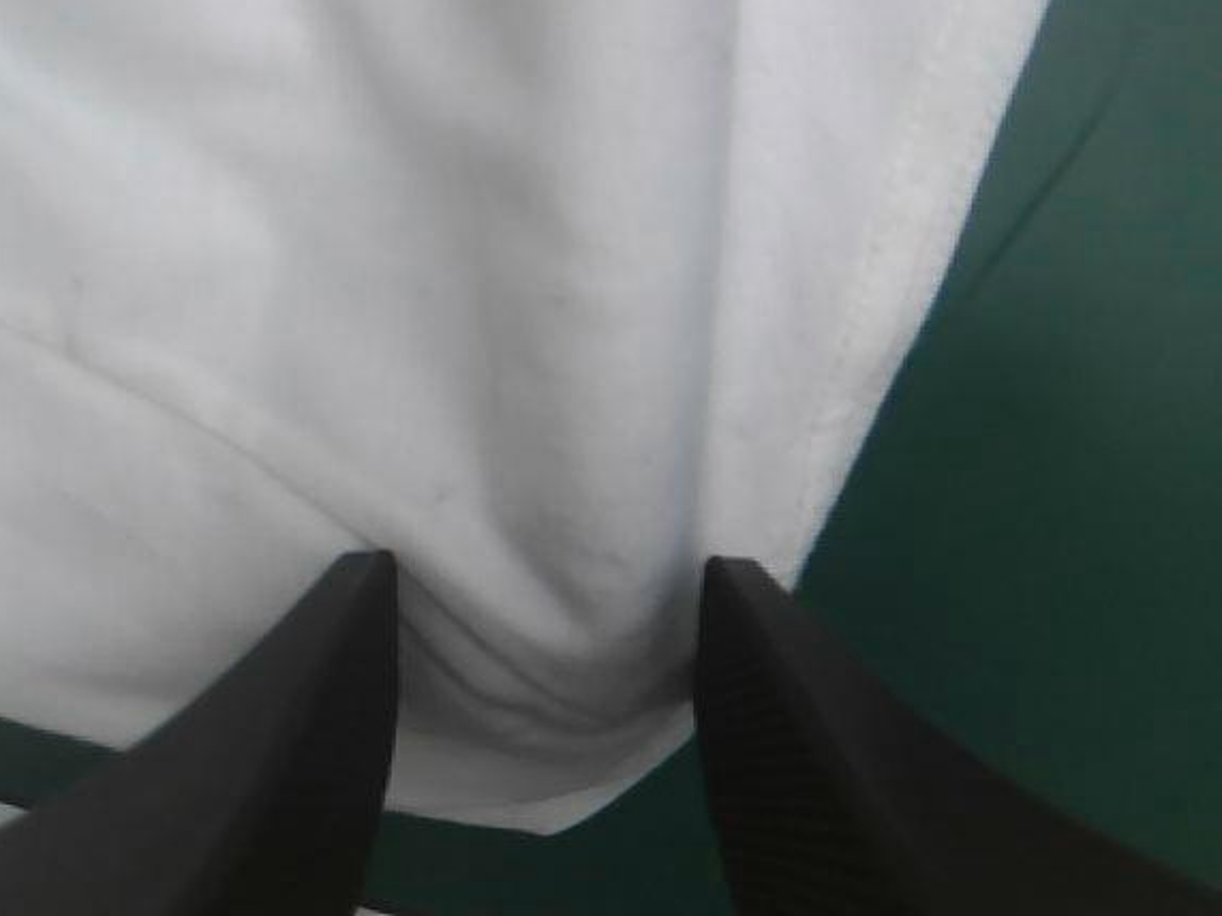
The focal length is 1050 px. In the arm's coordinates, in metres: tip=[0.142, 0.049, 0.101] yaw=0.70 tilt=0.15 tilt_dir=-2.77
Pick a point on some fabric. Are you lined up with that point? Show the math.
Fabric: at (159, 307)
Where the gripper would land: (550, 614)
Error right in the image ≈ -0.052 m
Error up in the image ≈ 0.032 m
Image right, in the arm's axes = (cos(yaw), sin(yaw)) = (cos(0.70), sin(0.70)) = (0.765, 0.644)
Image up, in the arm's axes = (-sin(yaw), cos(yaw)) = (-0.644, 0.765)
Move = error right × image right + error up × image up = -0.052 × (0.765, 0.644) + 0.032 × (-0.644, 0.765) = (-0.060, -0.009) m
New position = tip + move = (0.142, 0.049) + (-0.060, -0.009) = (0.082, 0.040) m
Distance to move = √((-0.060)² + (-0.009)²) = 0.061 m
Lined up (within 0.02 m)? 0.061 ≥ 0.02, so no
